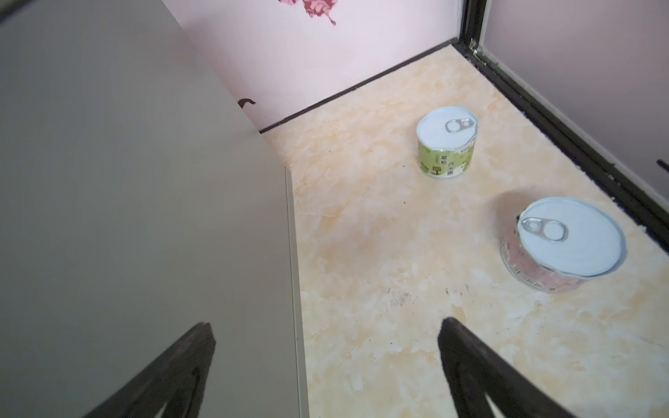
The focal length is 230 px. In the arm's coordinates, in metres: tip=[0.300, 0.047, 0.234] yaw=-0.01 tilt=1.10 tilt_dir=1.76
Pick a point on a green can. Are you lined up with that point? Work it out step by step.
Green can: pixel (447, 129)
Going straight down, the gripper lands at: (393, 355)
Error right in the image: about 0.120 m
Error up in the image: about 0.236 m
Image right, in the arm's axes = (cos(yaw), sin(yaw)) = (cos(-0.01), sin(-0.01)) = (1.000, -0.010)
Image up, in the arm's axes = (-sin(yaw), cos(yaw)) = (0.010, 1.000)
Move = error right * image right + error up * image up = 0.120 * (1.000, -0.010) + 0.236 * (0.010, 1.000) = (0.122, 0.235) m
New position = tip + move = (0.300, 0.047) + (0.122, 0.235) = (0.422, 0.282) m
Distance to move = sqrt(0.122^2 + 0.235^2) = 0.265 m
Lined up (within 0.02 m)? 0.265 >= 0.02, so no
